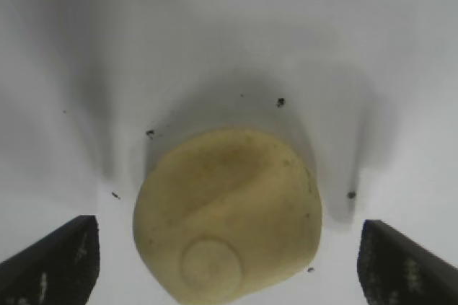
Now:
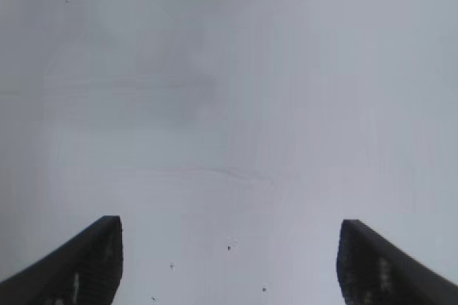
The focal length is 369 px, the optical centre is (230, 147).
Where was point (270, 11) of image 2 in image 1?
out of view
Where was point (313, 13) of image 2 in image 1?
out of view
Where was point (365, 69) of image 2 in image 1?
out of view
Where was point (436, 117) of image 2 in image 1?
out of view
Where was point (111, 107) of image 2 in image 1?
out of view
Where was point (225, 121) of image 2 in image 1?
out of view
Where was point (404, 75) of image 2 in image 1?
out of view
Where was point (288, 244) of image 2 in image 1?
[424, 100]
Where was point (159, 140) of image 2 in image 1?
out of view
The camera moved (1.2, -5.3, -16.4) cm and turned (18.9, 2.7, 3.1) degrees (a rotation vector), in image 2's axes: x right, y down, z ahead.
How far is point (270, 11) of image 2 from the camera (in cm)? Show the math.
In image 1: out of view, so can't triangulate
Estimated depth ≈ 28.7 cm
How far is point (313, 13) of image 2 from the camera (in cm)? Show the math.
In image 1: out of view, so can't triangulate
Estimated depth ≈ 28.8 cm
